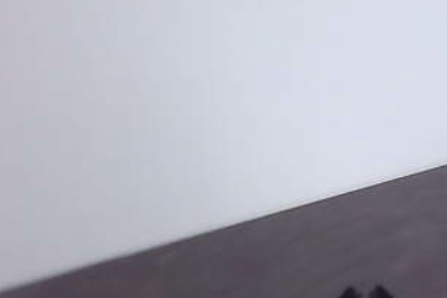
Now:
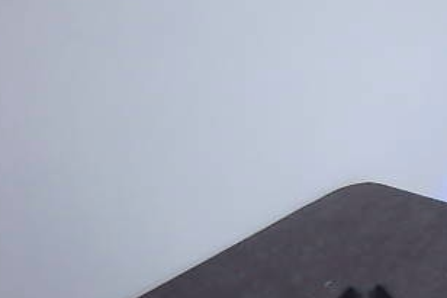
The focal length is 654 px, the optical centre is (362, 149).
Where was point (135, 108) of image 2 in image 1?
[340, 25]
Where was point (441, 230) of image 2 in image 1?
out of view
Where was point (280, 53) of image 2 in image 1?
out of view
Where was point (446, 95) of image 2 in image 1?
out of view
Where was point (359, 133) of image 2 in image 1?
out of view
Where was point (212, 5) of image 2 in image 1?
out of view
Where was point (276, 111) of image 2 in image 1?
out of view
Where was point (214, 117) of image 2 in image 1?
[409, 48]
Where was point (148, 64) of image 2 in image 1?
out of view
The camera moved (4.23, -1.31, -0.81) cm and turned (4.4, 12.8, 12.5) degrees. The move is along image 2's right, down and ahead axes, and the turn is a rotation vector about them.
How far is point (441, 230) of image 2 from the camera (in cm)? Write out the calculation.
Same point in image 1: out of view, so can't triangulate
Estimated depth ≈ 76.1 cm
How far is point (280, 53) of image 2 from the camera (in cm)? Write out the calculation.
Same point in image 1: out of view, so can't triangulate
Estimated depth ≈ 86.3 cm
